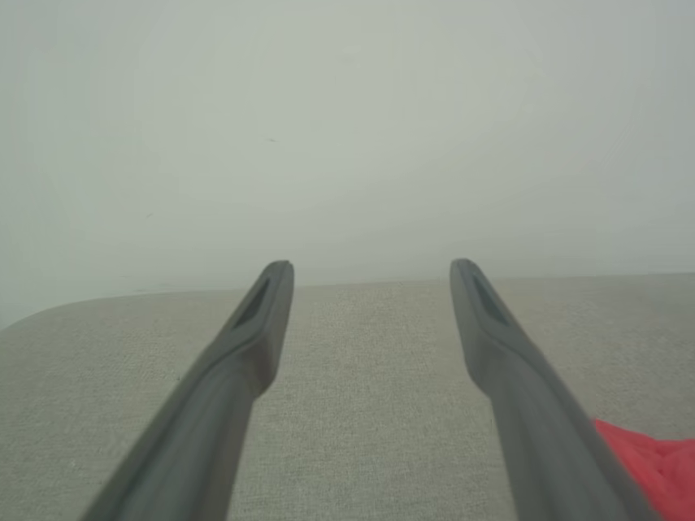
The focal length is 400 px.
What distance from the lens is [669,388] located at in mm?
307

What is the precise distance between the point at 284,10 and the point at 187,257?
1.394 ft

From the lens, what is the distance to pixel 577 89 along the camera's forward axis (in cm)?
59.8

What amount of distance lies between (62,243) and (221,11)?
46.3 cm

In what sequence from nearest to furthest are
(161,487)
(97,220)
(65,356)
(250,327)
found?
(161,487), (250,327), (65,356), (97,220)

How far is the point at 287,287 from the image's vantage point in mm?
99

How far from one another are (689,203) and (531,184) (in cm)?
33.4

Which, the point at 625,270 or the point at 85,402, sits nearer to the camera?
the point at 85,402

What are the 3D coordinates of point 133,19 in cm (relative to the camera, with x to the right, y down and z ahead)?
(-29.9, -33.7, 55.8)

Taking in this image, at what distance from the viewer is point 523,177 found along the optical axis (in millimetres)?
657

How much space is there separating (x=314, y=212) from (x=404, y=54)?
286 millimetres

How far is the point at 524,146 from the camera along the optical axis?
0.634 m

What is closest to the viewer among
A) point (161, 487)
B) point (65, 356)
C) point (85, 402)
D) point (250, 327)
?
point (161, 487)

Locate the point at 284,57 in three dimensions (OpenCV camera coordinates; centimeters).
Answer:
(-9.2, -30.0, 57.9)

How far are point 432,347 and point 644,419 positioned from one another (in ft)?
0.583

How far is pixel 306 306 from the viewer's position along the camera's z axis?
46.4 cm

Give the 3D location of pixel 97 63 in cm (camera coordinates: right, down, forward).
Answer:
(-35.9, -28.3, 58.0)

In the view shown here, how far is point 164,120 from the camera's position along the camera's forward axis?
0.616 meters

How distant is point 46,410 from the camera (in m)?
0.334

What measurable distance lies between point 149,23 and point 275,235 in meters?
0.353

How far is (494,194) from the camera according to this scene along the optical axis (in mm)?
668

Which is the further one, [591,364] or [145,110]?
[145,110]

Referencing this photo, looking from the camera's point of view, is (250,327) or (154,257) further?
(154,257)
